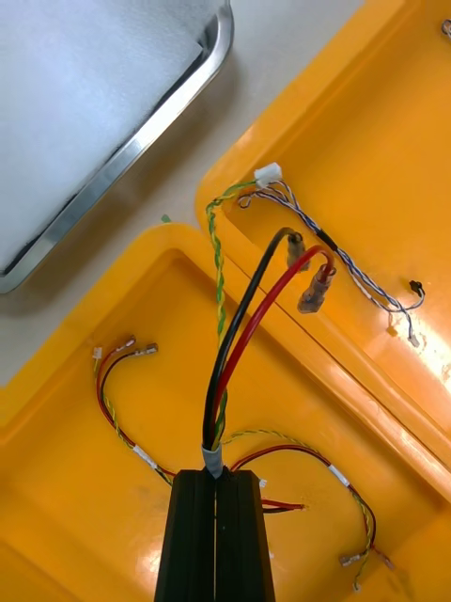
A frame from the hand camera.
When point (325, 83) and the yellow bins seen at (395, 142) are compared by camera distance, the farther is the yellow bins seen at (395, 142).
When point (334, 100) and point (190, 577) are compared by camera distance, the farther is point (334, 100).
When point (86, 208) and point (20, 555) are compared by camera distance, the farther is point (20, 555).
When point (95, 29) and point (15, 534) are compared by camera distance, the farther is point (15, 534).
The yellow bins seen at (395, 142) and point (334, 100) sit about five centimetres from each other.
